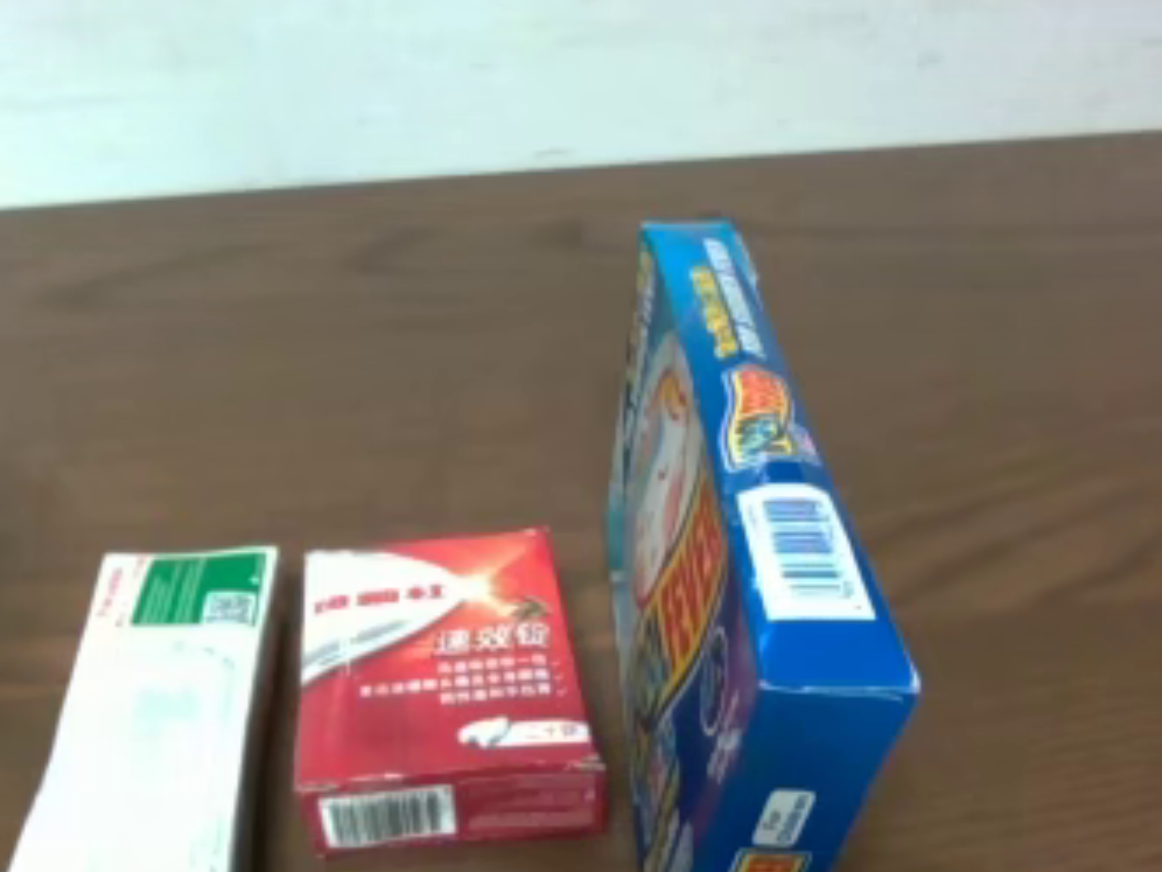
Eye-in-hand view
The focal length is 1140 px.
Measured side to side, is the red box near (449, 758) larger than 5.8 in?
No.
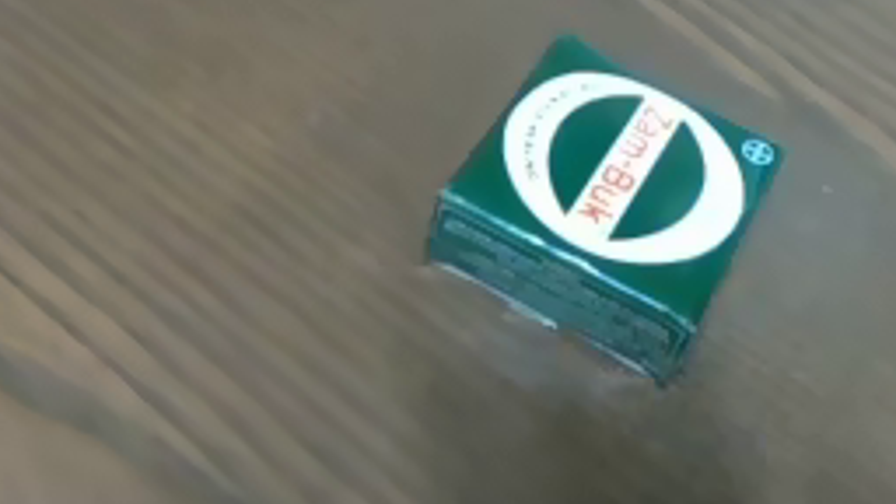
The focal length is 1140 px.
Measured side to side, is the small green box larger than 3.3 in?
No.
